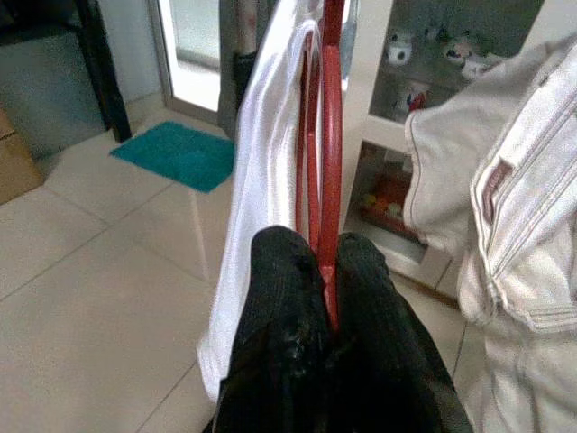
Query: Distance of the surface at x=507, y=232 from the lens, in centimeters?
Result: roughly 28.9 centimeters
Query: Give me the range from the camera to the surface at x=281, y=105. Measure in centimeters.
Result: roughly 15.8 centimeters
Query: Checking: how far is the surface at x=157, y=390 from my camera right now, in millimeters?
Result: roughly 827 millimeters
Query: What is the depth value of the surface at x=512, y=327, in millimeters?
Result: roughly 298 millimeters
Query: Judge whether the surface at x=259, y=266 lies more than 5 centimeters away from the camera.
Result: yes
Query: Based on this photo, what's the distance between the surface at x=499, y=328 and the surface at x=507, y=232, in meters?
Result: roughly 0.085 meters
